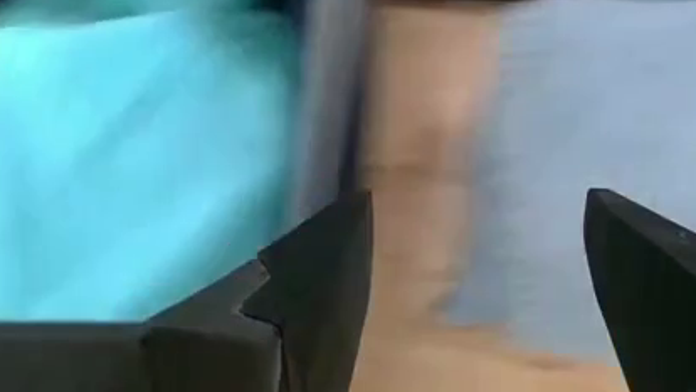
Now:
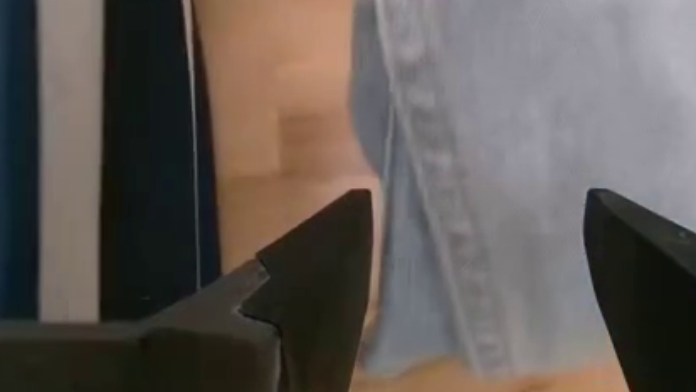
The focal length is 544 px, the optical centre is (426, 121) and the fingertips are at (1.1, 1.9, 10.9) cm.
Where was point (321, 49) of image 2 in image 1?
[463, 85]
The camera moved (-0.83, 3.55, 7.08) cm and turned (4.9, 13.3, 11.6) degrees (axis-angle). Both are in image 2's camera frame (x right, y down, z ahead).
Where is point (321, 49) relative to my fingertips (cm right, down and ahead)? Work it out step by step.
In image 1: (463, 85)
Lens distortion: small
Corrected for the turn = (463, 85) rotated by (-4.9, -13.3, -11.6) degrees = (333, 137)
Shift in y = 137 - 49 = 88 px
Pixels from centre = 137 - 121 = 16 px
Depth = (focal length * move down - pixels from centre * move ahead) / shift = (544 * 3.55 - 16 * 7.08) / 88 = (1931.2 - 113.28) / 88 = 1817.92 / 88 = 20.7 cm
Right of the camera = (x - centre x) * depth / focal length = (321 - 426) * 20.7 / 544 = -4.0 cm
Down from the camera = (y - centre y) * depth / focal length = (49 - 121) * 20.7 / 544 = -2.7 cm
From the fingertips = (right, down, depth) - fingertips = (-4.0, -2.7, 20.7) - (1.1, 1.9, 10.9) = (-5.1, -4.6, 9.8) cm
Between the fingers? no
